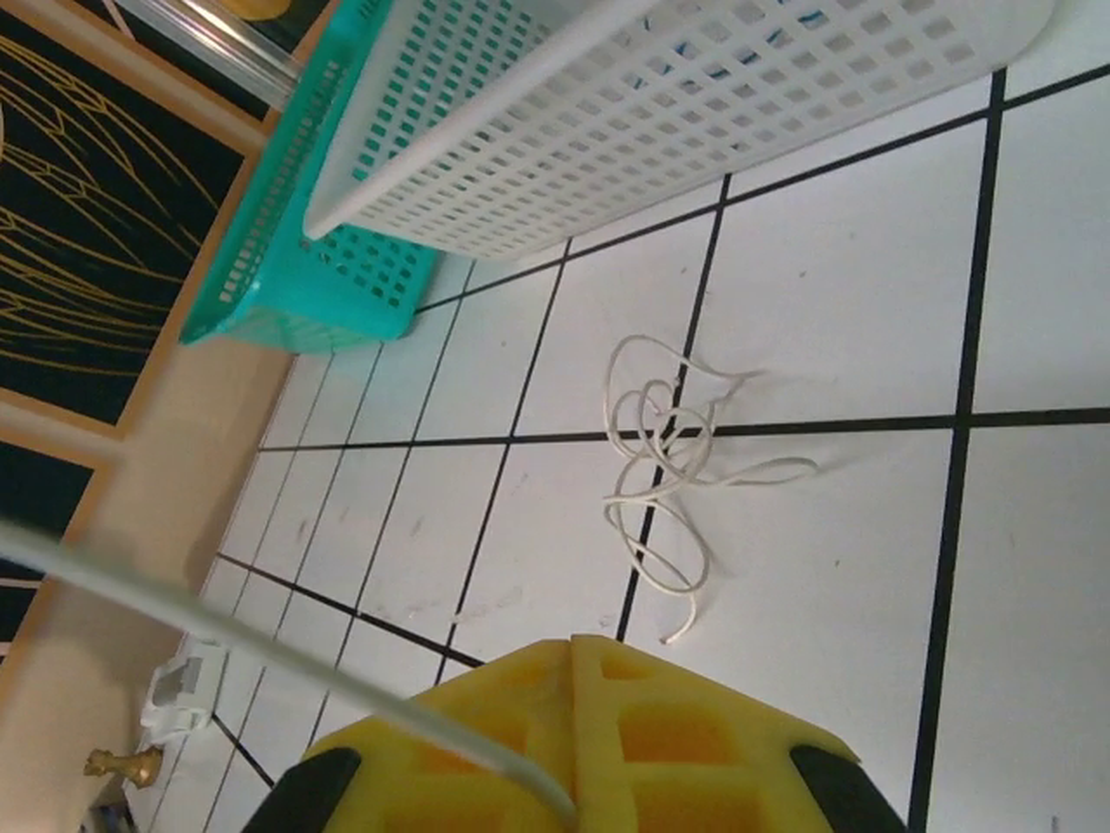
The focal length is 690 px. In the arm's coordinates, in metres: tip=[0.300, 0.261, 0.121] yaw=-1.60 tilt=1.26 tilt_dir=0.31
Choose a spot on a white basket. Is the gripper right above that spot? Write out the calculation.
White basket: at (649, 99)
Going straight down, the gripper lands at: (920, 777)
Gap right in the image ~ 0.007 m (measured parallel to the ground, though from here the point appears left of the landing spot)
Gap up in the image ~ 0.189 m
Image right, in the arm's axes = (cos(yaw), sin(yaw)) = (cos(-1.60), sin(-1.60)) = (-0.029, -1.000)
Image up, in the arm's axes = (-sin(yaw), cos(yaw)) = (1.000, -0.029)
Move = gap right * image right + gap up * image up = 0.007 * (-0.029, -1.000) + 0.189 * (1.000, -0.029) = (0.189, -0.012) m
New position = tip + move = (0.300, 0.261) + (0.189, -0.012) = (0.489, 0.249) m
Distance to move = sqrt(0.189**2 + (-0.012)**2) = 0.189 m
Lined up (within 0.02 m)? 0.189 >= 0.02, so no
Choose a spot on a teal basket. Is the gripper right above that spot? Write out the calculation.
Teal basket: at (295, 294)
Going straight down, the gripper lands at: (920, 777)
Gap right in the image ~ -0.230 m
Gap up in the image ~ 0.273 m
Image right, in the arm's axes = (cos(yaw), sin(yaw)) = (cos(-1.60), sin(-1.60)) = (-0.029, -1.000)
Image up, in the arm's axes = (-sin(yaw), cos(yaw)) = (1.000, -0.029)
Move = gap right * image right + gap up * image up = -0.230 * (-0.029, -1.000) + 0.273 * (1.000, -0.029) = (0.280, 0.222) m
New position = tip + move = (0.300, 0.261) + (0.280, 0.222) = (0.580, 0.483) m
Distance to move = sqrt(0.280**2 + 0.222**2) = 0.357 m
Lined up (within 0.02 m)? 0.357 >= 0.02, so no
